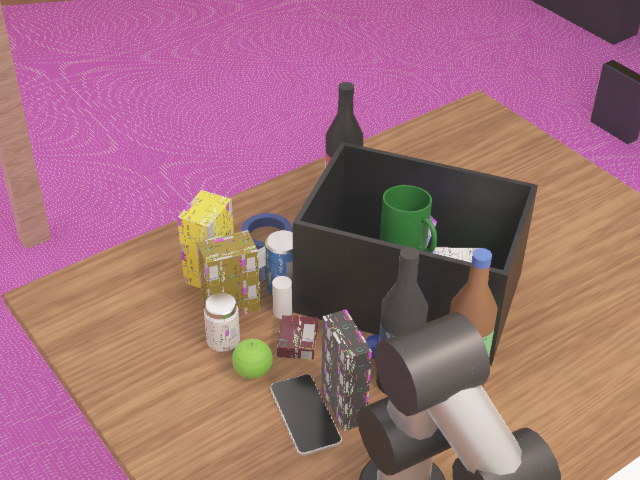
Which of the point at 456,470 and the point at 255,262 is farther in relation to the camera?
the point at 255,262

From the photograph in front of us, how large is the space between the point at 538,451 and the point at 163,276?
0.85m

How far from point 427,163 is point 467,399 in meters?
0.66

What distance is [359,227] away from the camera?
2.05 metres

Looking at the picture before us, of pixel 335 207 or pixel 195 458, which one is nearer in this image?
pixel 195 458

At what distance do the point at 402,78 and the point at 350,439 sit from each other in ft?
7.90

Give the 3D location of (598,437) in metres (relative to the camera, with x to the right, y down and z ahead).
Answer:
(0.465, 0.329, 1.686)

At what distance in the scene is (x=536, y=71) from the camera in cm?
392.4

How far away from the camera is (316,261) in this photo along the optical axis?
1794mm

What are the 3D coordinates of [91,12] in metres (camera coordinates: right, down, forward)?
(-0.958, -0.954, 4.239)

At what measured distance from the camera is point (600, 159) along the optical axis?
3491 millimetres

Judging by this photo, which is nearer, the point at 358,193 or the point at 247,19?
the point at 358,193

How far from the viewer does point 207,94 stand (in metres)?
3.77

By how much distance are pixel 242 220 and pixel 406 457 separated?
2.672 ft

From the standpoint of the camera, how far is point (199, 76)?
3.87 meters

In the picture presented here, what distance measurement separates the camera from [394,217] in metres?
1.75

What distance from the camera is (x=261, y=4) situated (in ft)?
14.14
